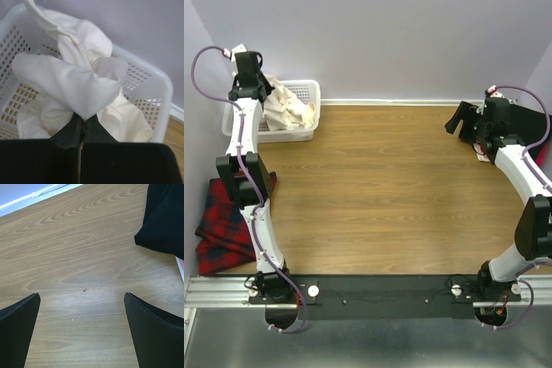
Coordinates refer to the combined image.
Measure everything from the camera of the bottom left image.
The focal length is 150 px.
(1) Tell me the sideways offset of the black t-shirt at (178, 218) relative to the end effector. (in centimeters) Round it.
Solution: right: 14
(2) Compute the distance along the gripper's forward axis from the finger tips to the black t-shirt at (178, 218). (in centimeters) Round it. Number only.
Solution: 12
